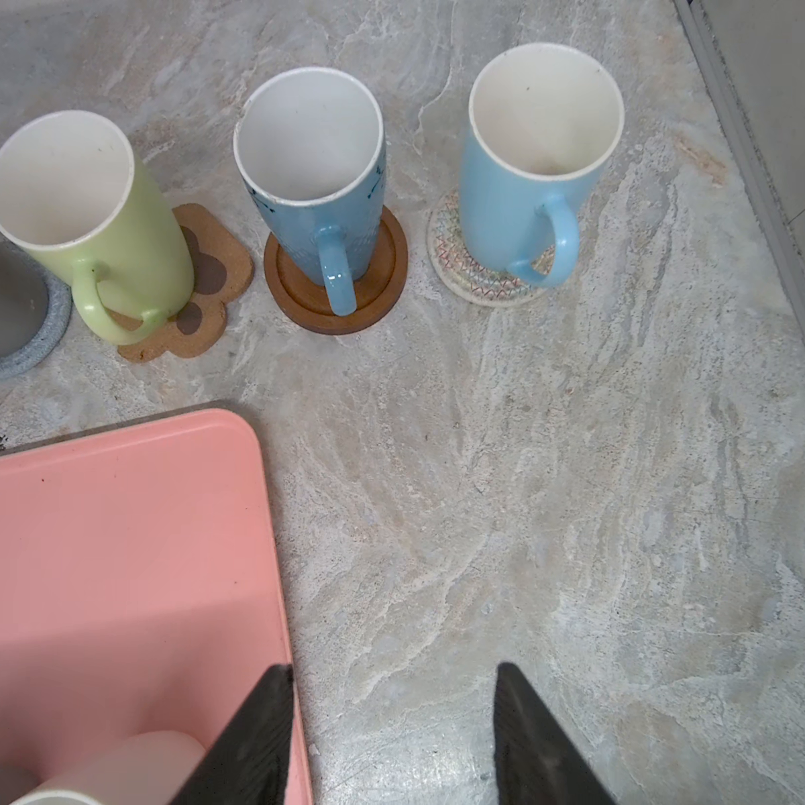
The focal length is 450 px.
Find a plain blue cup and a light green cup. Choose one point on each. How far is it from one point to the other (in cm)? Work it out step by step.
Plain blue cup: at (547, 107), depth ~ 27.6 cm
Light green cup: at (77, 202), depth ~ 28.7 cm
Gap across the image ~ 29.8 cm
Depth gap = 28.7 - 27.6 = 1.1 cm
Straight-line distance = sqrt(gap across the image**2 + depth gap**2) = sqrt(29.8**2 + 1.1**2) = 29.8 cm
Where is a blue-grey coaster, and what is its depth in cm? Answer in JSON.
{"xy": [5, 367], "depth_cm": 33.9}
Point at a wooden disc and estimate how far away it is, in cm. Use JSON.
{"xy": [300, 297], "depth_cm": 33.9}
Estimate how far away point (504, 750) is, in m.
0.082
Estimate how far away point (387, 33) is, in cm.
40.0
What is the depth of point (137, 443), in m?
0.325
